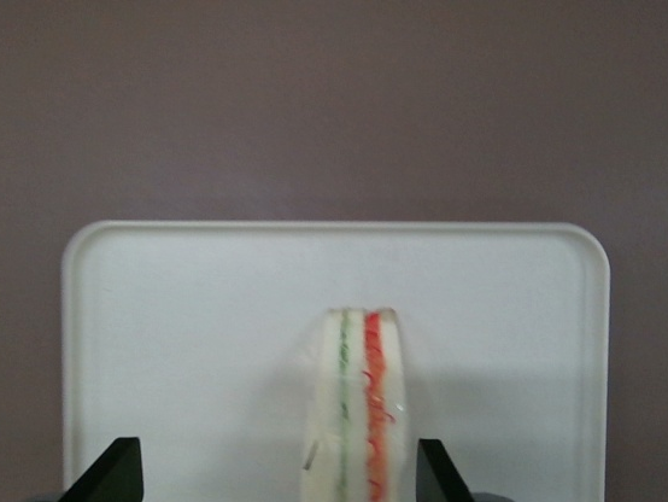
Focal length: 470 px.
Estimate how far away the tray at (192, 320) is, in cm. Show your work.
Real size ~ 38.3 cm
Edge pixels: (64, 400), (604, 400)
Size in the image = 604 - 64 = 540 px
Distance = focal length * real size / size in the image = 470 * 38.3 / 540 = 33.3 cm
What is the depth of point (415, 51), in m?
0.33
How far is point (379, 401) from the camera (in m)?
0.26
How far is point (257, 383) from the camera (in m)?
0.33
